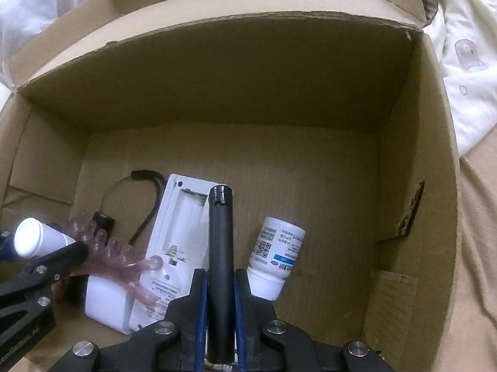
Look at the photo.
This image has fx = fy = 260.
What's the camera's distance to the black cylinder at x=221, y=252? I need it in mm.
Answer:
About 115 mm
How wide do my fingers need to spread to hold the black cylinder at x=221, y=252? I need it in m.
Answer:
About 0.011 m
